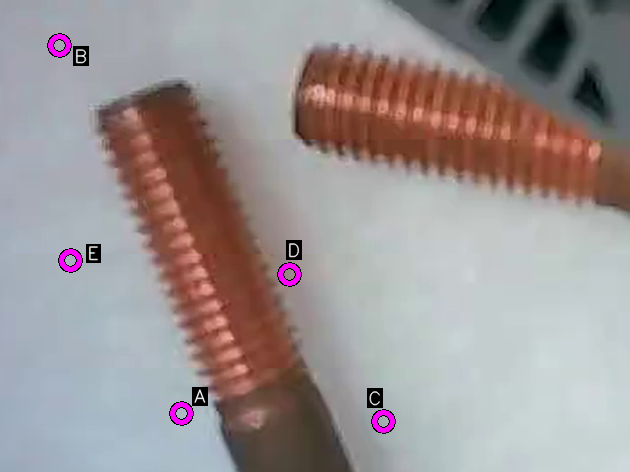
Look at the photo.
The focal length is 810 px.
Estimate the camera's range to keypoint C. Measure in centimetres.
19.1 cm
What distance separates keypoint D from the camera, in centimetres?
20.0 cm
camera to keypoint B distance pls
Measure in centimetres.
21.5 cm
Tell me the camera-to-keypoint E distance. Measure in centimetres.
21.0 cm
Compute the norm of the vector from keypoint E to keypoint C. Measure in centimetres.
8.8 cm
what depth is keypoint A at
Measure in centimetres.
20.3 cm
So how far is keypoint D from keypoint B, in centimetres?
8.1 cm
